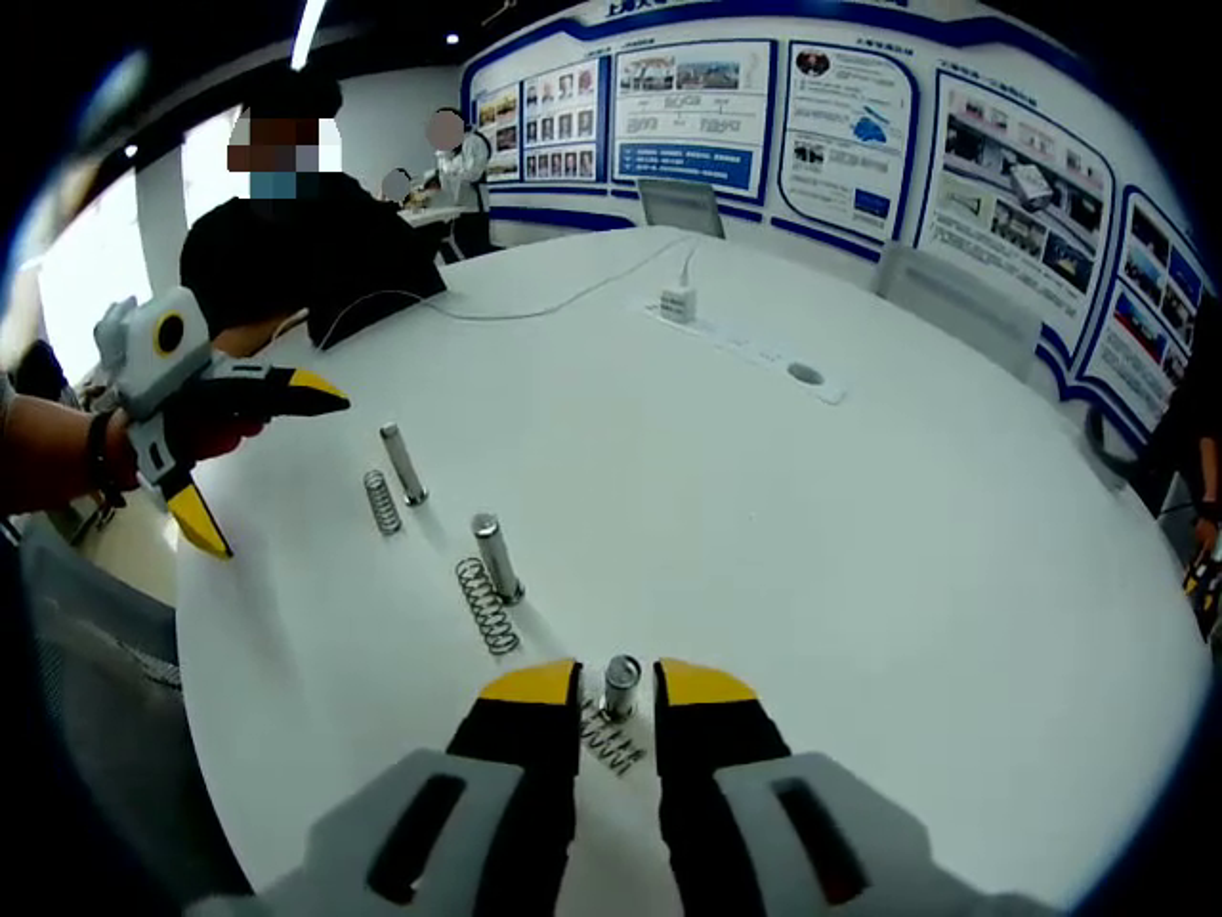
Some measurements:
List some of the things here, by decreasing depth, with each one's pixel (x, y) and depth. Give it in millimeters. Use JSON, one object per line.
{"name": "gray chair", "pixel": [686, 205], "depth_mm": 1345}
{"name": "white power adapter", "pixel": [678, 302], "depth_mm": 428}
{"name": "white power strip", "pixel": [823, 384], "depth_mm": 369}
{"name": "silver metal pin", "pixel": [415, 493], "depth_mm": 234}
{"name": "metal spring", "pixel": [380, 501], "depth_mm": 232}
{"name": "metal spring", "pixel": [485, 606], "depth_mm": 190}
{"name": "silver metal pin", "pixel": [487, 530], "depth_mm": 156}
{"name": "metal spring", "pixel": [608, 742], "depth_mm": 144}
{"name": "silver metal pin", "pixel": [623, 675], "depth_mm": 116}

